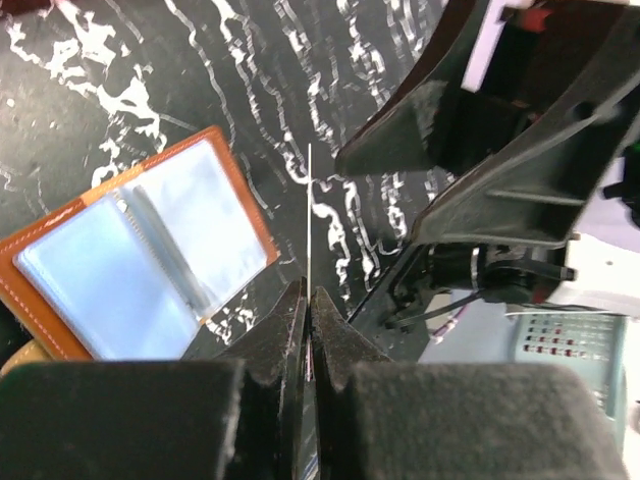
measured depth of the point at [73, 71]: 20.0 cm
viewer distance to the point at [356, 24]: 39.0 cm
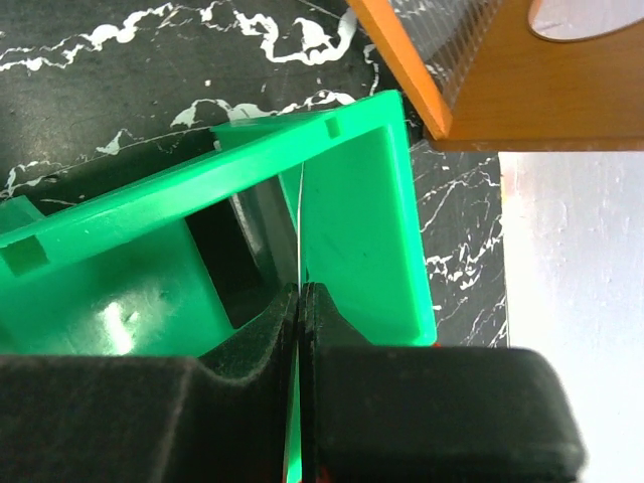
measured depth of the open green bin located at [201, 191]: 10.0 cm
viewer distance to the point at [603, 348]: 39.7 cm
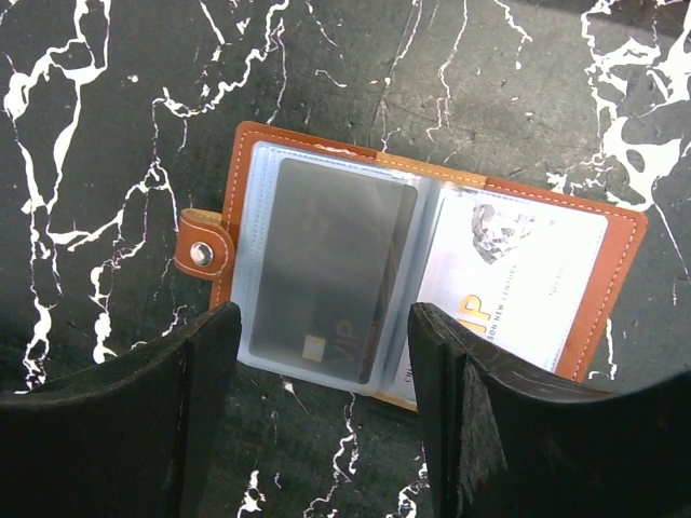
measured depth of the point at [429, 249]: 16.3 cm
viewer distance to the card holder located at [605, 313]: 15.7 cm
